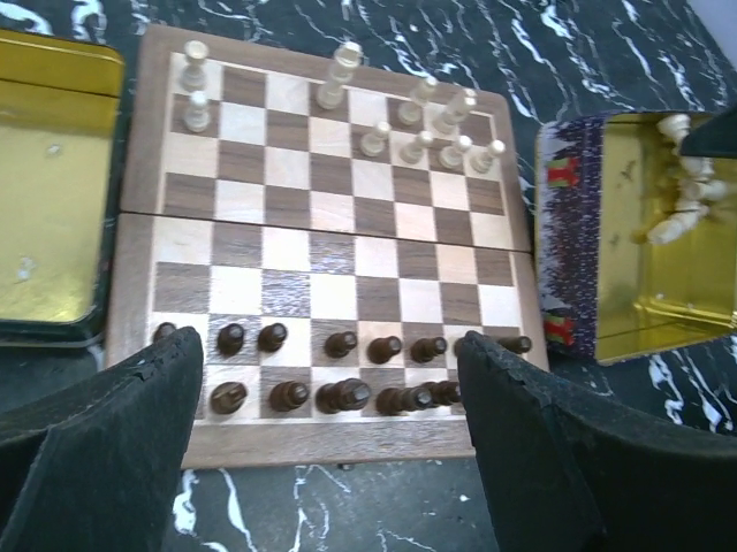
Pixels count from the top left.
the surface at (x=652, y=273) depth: 42.7 centimeters
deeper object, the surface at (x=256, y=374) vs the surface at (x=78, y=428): the surface at (x=256, y=374)
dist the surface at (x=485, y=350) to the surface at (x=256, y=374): 18.6 centimeters
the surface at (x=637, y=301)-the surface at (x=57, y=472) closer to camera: the surface at (x=57, y=472)
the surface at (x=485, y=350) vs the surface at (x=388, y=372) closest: the surface at (x=485, y=350)
